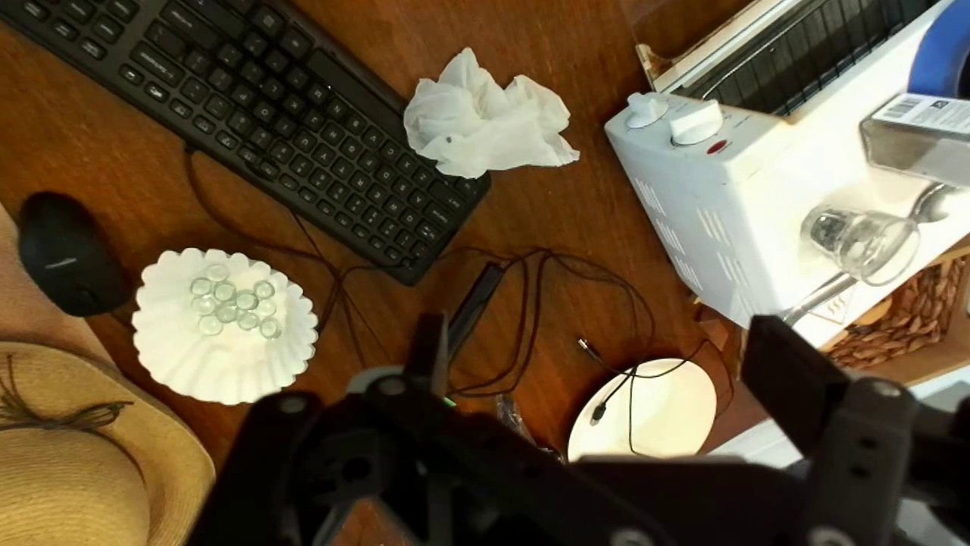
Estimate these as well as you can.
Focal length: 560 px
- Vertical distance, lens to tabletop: 52.0 centimeters
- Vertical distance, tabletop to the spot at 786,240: 20.0 centimeters
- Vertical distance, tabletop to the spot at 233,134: 2.1 centimeters
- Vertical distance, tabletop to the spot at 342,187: 2.3 centimeters
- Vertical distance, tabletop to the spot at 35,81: 0.0 centimeters
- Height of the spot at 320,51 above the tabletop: 1.8 centimeters
